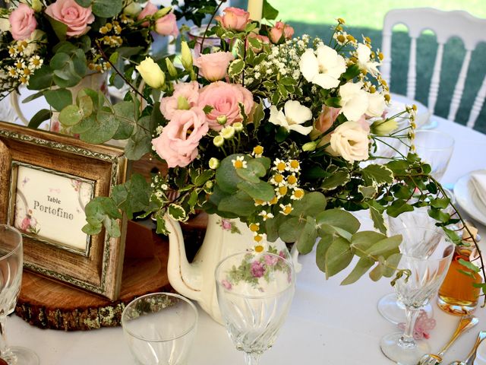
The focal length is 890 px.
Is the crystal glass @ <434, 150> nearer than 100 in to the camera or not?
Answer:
yes
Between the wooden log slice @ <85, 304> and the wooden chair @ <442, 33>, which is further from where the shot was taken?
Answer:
Probably the wooden chair.
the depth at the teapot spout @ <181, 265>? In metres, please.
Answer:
1.124 m.
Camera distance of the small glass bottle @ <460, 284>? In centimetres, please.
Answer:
It's about 121.7 cm away.
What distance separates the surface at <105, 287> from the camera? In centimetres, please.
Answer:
Roughly 114.5 cm from the viewpoint.
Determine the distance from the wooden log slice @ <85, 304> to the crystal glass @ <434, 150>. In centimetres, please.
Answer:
Approximately 59.3 cm.
